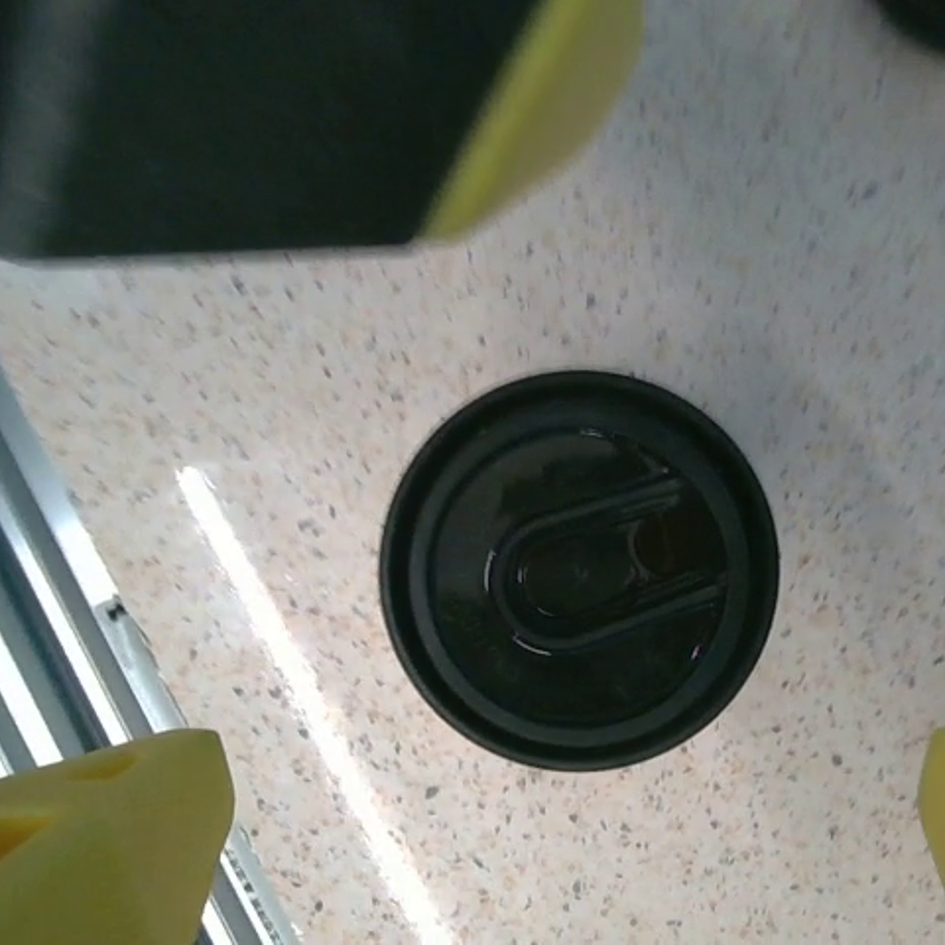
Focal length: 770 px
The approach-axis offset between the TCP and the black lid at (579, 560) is 7 cm.
